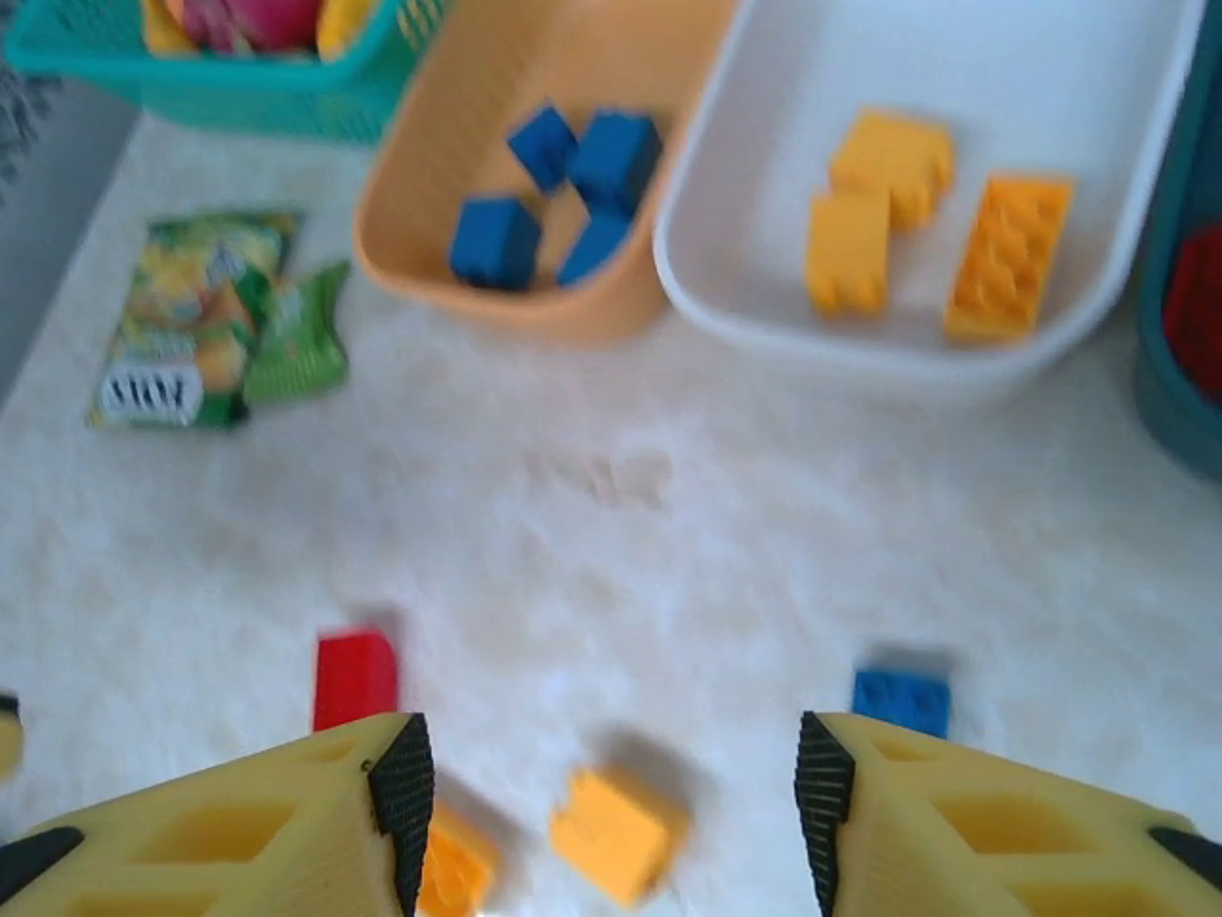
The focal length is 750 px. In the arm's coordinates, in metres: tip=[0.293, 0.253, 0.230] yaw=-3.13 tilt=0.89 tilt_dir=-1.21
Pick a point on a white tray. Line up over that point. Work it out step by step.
White tray: pixel (1066, 86)
Spot straight below the gripper: (839, 751)
Gap right in the image ≈ 0.126 m
Gap up in the image ≈ 0.264 m
Image right, in the arm's axes = (cos(yaw), sin(yaw)) = (cos(-3.13), sin(-3.13)) = (-1.000, -0.012)
Image up, in the arm's axes = (-sin(yaw), cos(yaw)) = (0.012, -1.000)
Move = gap right * image right + gap up * image up = 0.126 * (-1.000, -0.012) + 0.264 * (0.012, -1.000) = (-0.123, -0.266) m
Target = tip + move = (0.293, 0.253) + (-0.123, -0.266) = (0.170, -0.013) m
Length of the move = sqrt((-0.123)^2 + (-0.266)^2) = 0.293 m
Already lined up (within 0.02 m)? 0.293 >= 0.02, so no
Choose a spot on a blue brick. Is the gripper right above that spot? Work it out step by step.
Blue brick: pixel (493, 249)
Spot straight below the gripper: (839, 751)
Gap right in the image ≈ -0.134 m
Gap up in the image ≈ 0.233 m
Image right, in the arm's axes = (cos(yaw), sin(yaw)) = (cos(-3.13), sin(-3.13)) = (-1.000, -0.012)
Image up, in the arm's axes = (-sin(yaw), cos(yaw)) = (0.012, -1.000)
Move = gap right * image right + gap up * image up = -0.134 * (-1.000, -0.012) + 0.233 * (0.012, -1.000) = (0.137, -0.231) m
Target = tip + move = (0.293, 0.253) + (0.137, -0.231) = (0.430, 0.022) m
Length of the move = sqrt(0.137^2 + (-0.231)^2) = 0.269 m
Lined up (within 0.02 m)? 0.269 >= 0.02, so no
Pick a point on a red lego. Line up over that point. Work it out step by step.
Red lego: pixel (358, 667)
Spot straight below the gripper: (839, 751)
Gap right in the image ≈ -0.207 m
Gap up in the image ≈ 0.037 m
Image right, in the arm's axes = (cos(yaw), sin(yaw)) = (cos(-3.13), sin(-3.13)) = (-1.000, -0.012)
Image up, in the arm's axes = (-sin(yaw), cos(yaw)) = (0.012, -1.000)
Move = gap right * image right + gap up * image up = -0.207 * (-1.000, -0.012) + 0.037 * (0.012, -1.000) = (0.207, -0.035) m
Target = tip + move = (0.293, 0.253) + (0.207, -0.035) = (0.500, 0.218) m
Length of the move = sqrt(0.207^2 + (-0.035)^2) = 0.210 m
Already lined up (within 0.02 m)? 0.210 >= 0.02, so no
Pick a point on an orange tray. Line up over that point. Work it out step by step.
Orange tray: pixel (503, 58)
Spot straight below the gripper: (839, 751)
Gap right in the image ≈ -0.137 m
Gap up in the image ≈ 0.367 m
Image right, in the arm's axes = (cos(yaw), sin(yaw)) = (cos(-3.13), sin(-3.13)) = (-1.000, -0.012)
Image up, in the arm's axes = (-sin(yaw), cos(yaw)) = (0.012, -1.000)
Move = gap right * image right + gap up * image up = -0.137 * (-1.000, -0.012) + 0.367 * (0.012, -1.000) = (0.141, -0.365) m
Target = tip + move = (0.293, 0.253) + (0.141, -0.365) = (0.434, -0.112) m
Length of the move = sqrt(0.141^2 + (-0.365)^2) = 0.391 m
Already lined up (within 0.02 m)? 0.391 >= 0.02, so no
